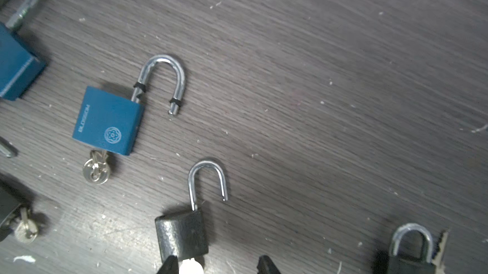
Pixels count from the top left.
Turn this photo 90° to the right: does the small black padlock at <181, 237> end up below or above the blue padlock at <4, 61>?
Below

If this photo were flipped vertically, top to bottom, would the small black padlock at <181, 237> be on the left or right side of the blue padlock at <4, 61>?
Right

